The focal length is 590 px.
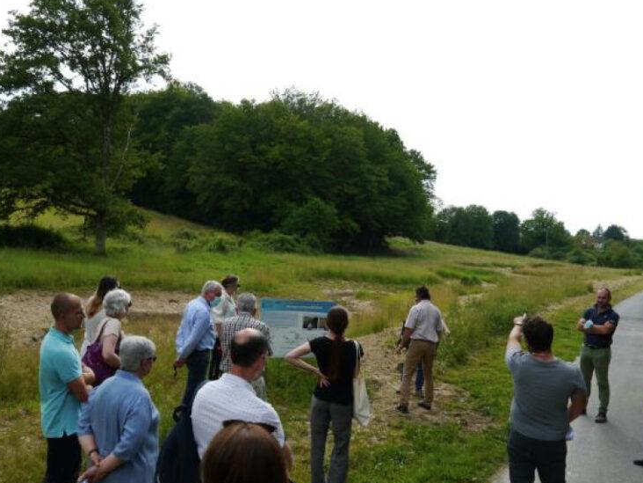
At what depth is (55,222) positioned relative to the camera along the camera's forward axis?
46.6m

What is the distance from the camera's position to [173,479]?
11.1ft

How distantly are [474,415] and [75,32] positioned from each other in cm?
2854

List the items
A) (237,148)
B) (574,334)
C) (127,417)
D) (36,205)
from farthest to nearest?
(237,148) > (36,205) > (574,334) > (127,417)

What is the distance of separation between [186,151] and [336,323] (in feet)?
236

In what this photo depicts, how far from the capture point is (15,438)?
264 inches

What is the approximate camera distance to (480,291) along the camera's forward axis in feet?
109

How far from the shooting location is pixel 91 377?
17.1 feet

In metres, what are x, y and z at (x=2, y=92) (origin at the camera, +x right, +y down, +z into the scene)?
(-15.98, -7.43, 29.57)

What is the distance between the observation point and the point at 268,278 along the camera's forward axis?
29.4 meters

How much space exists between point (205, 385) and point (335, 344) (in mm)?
2245

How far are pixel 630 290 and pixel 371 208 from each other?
96.2ft

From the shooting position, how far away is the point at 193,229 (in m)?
62.6

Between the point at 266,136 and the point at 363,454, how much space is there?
61843mm

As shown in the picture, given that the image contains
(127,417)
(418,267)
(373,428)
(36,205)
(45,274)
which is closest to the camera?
(127,417)

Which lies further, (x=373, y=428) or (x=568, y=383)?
(x=373, y=428)

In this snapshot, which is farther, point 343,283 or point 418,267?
point 418,267

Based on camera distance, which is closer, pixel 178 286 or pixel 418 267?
pixel 178 286

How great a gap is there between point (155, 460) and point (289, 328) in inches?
221

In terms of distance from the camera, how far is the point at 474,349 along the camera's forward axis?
14554 mm

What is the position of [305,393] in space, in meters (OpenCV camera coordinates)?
(-0.26, 2.47, 9.62)

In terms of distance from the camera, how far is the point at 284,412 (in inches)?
346

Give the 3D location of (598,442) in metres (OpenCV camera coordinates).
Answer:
(3.66, 2.65, 7.85)
